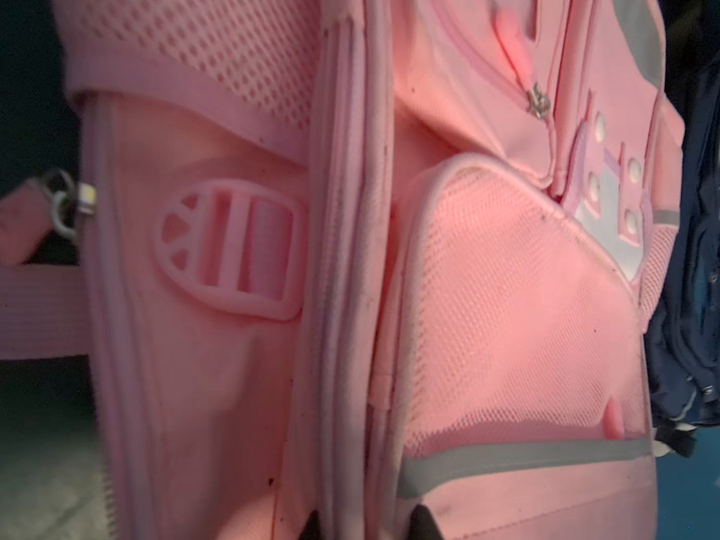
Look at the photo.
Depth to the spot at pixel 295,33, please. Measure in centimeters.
9.3
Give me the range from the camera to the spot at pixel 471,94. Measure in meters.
0.115
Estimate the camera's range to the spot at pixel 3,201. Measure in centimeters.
9.8
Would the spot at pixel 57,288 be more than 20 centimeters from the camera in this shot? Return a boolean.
False
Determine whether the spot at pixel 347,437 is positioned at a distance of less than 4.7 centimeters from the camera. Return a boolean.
False
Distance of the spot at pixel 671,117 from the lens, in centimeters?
27.1
